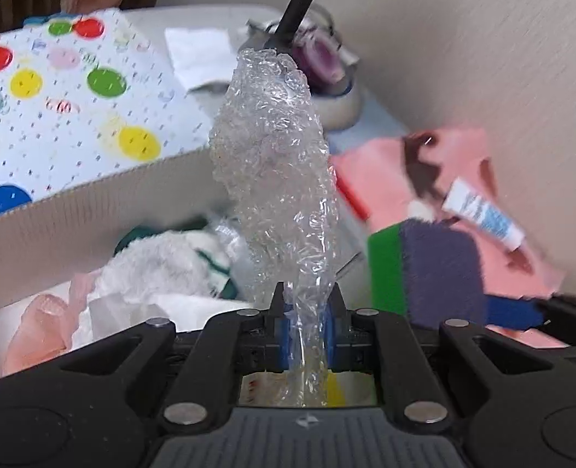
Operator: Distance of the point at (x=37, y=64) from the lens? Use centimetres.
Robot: approx. 35.2 centimetres
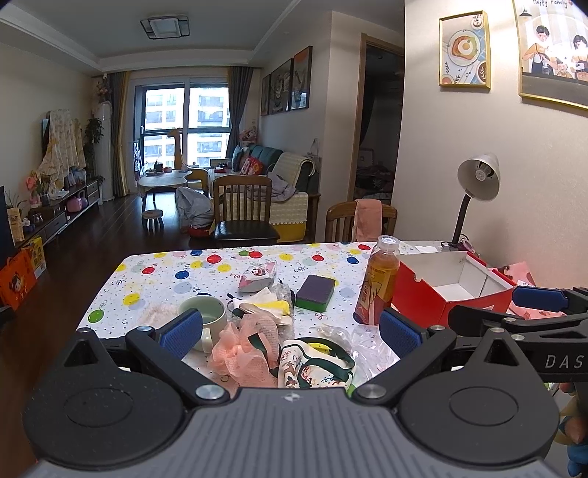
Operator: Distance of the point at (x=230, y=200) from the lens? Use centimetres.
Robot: approx. 199.2 centimetres
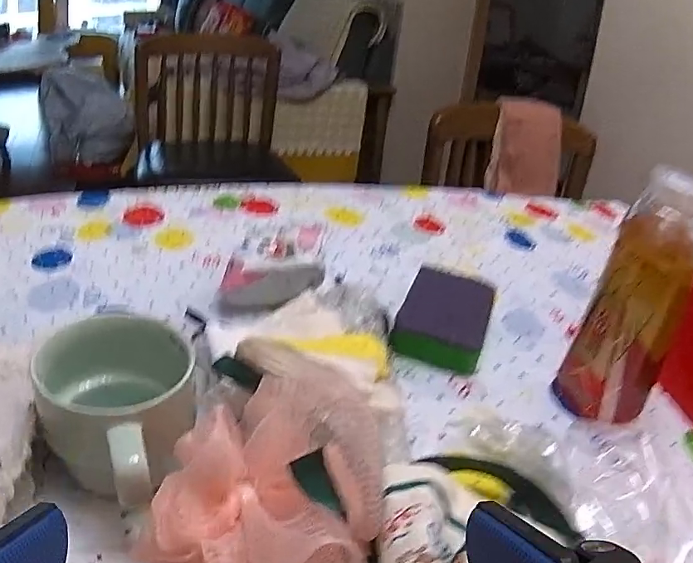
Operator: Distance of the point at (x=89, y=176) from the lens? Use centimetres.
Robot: approx. 236.9 centimetres
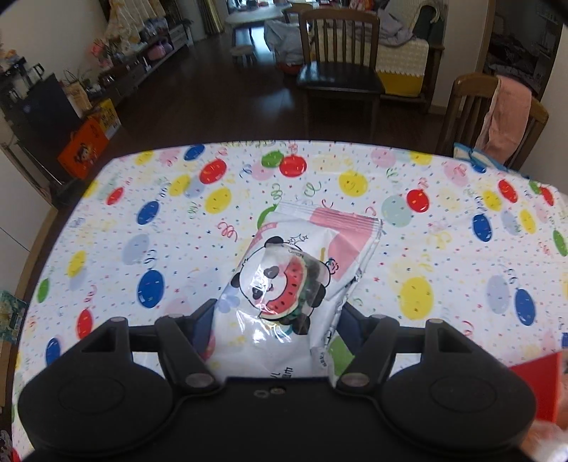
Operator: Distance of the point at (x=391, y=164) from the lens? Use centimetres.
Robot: approx. 35.4 centimetres
